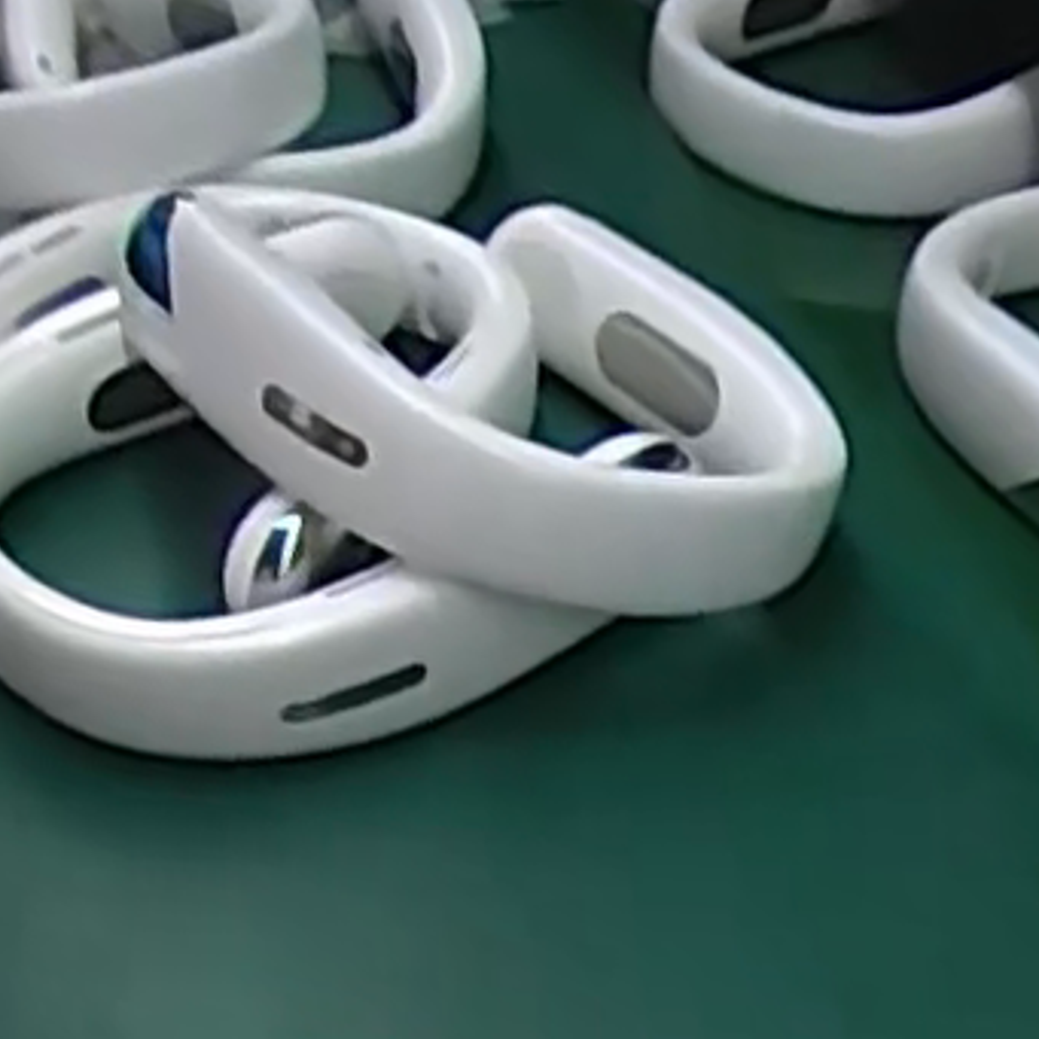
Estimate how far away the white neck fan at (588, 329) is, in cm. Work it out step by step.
Opposite edges: (119, 283), (849, 465)
Physical size: about 22.7 cm
Size in pixels = sqrt((849 - 119)^2 + (465 - 283)^2) = 752 px
Focal length: about 2010 px
Depth = focal length * physical size / size in pixels = 2010 * 22.7 / 752 = 60.7 cm
